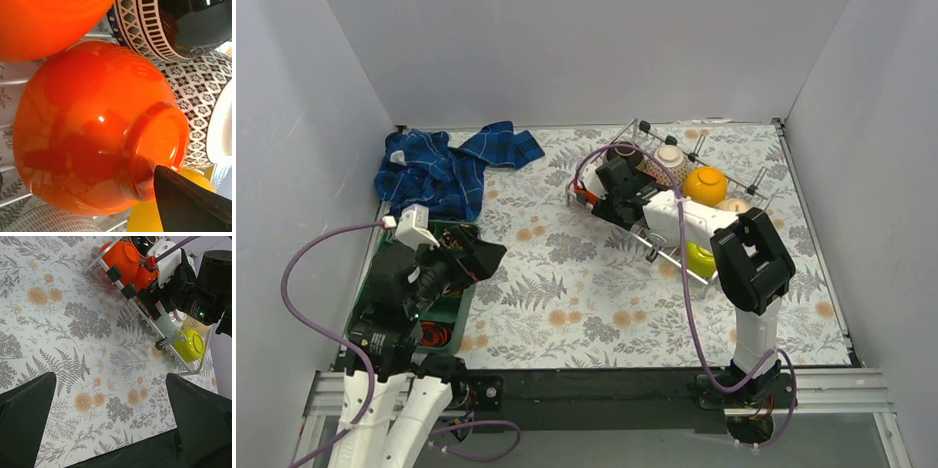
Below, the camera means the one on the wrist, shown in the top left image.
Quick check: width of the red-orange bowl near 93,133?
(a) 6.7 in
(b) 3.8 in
b
